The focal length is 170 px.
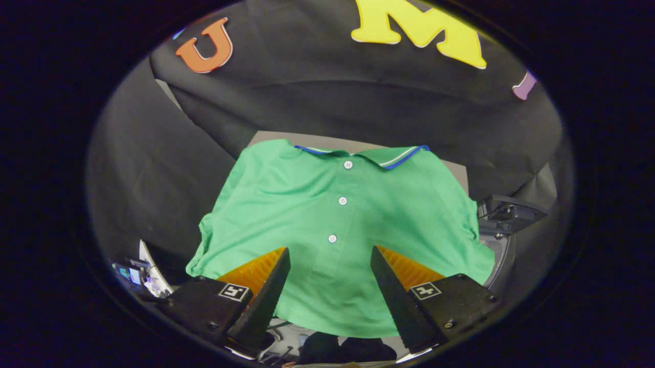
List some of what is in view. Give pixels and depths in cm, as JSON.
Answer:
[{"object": "grey worktop", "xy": [455, 171], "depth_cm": 21.3}, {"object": "green polo shirt", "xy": [337, 215], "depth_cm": 18.5}]

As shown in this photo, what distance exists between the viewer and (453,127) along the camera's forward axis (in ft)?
1.565

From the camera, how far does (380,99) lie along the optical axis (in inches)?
17.75

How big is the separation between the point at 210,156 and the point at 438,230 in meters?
0.997

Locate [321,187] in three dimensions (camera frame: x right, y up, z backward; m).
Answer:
(-0.013, -0.001, -0.198)

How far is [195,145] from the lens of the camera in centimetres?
60.3

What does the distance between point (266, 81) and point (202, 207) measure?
82.8cm

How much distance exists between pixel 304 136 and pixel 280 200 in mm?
138

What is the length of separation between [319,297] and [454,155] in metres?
0.874

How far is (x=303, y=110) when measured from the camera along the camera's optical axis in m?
0.555

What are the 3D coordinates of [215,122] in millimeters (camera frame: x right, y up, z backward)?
(-573, 361, -596)

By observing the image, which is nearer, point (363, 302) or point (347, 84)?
point (363, 302)

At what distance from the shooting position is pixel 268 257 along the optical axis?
121 mm

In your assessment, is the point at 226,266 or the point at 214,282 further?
the point at 226,266

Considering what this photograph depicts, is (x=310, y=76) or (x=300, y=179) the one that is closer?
(x=300, y=179)

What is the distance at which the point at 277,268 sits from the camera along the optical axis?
0.106 metres

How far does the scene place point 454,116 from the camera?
1.391ft

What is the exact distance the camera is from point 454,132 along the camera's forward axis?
19.78 inches
